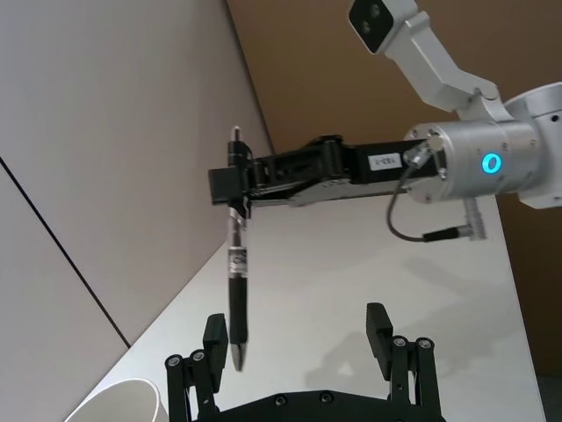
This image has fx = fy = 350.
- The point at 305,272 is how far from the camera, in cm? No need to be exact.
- 51 centimeters
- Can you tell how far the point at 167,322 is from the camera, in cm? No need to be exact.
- 51 centimeters
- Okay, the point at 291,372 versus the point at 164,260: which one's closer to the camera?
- The point at 291,372
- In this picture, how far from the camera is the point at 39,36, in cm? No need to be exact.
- 39 centimeters
